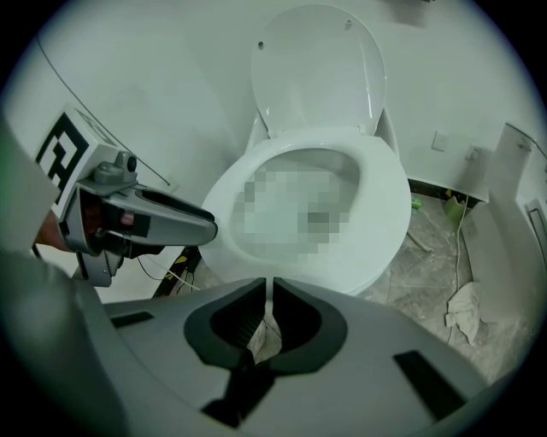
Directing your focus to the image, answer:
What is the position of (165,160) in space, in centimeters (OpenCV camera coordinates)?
(-55.7, -28.8, 52.0)

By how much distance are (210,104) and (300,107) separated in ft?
2.279

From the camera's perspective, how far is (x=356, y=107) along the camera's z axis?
0.237 meters

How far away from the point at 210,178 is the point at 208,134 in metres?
0.289

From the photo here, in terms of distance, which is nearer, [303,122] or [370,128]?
[370,128]

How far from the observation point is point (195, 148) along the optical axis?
25.28 inches

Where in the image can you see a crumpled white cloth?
(466,311)

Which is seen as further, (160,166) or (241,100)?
(241,100)

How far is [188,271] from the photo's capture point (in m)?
0.618

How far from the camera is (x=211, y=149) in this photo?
0.735 meters

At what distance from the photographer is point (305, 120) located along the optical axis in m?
0.326

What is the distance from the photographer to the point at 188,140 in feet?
1.939

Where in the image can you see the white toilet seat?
[385,205]

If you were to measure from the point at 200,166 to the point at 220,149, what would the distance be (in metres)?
0.199

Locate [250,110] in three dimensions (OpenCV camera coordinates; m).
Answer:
(-0.135, -0.640, 0.642)

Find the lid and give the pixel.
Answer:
(316, 68)

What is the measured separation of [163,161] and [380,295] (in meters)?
1.075

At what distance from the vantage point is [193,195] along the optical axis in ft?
2.302

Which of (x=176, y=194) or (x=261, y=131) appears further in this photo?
(x=176, y=194)

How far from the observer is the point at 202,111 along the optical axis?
0.594 metres
